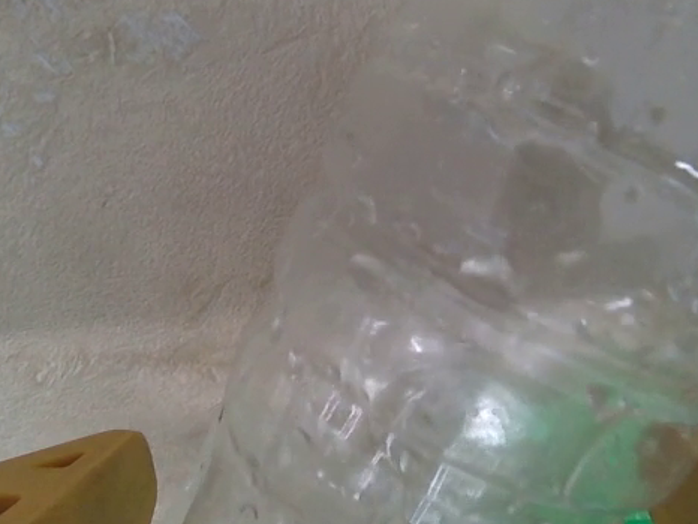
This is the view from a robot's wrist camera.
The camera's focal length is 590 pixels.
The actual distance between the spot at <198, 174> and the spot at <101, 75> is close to 0.025 meters.
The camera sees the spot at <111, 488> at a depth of 0.088 meters.
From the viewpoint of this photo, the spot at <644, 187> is 0.102 meters away.
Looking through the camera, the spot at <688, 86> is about 0.100 meters away.
